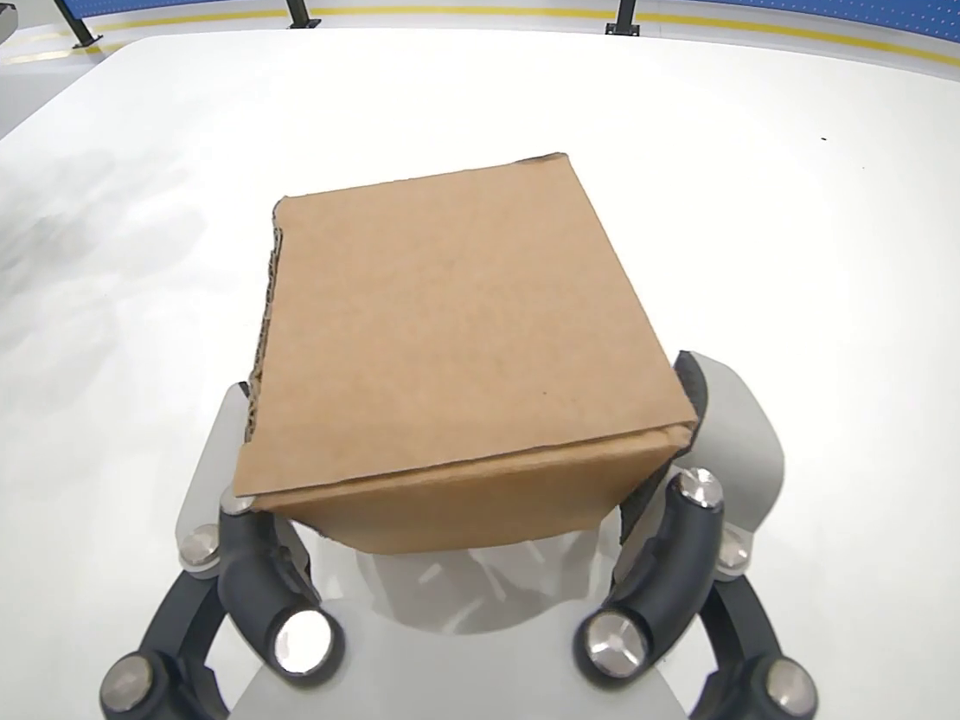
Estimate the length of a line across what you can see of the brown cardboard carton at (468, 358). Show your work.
Physical size ≈ 8.4 cm
Edge pixels: (249, 394), (653, 328)
Apparent size = √((653 − 249)² + (394 − 328)²) = 409 px
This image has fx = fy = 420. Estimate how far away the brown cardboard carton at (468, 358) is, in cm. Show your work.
Distance from the camera = focal length × physical size ÷ apparent size = 420 × 8.4 ÷ 409 = 8.6 cm
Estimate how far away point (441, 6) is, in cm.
177.1
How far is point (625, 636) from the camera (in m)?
0.054
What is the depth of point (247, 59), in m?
0.391
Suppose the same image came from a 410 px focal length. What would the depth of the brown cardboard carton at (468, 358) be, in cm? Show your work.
Distance from the camera = focal length × physical size ÷ apparent size = 410 × 8.4 ÷ 409 = 8.4 cm
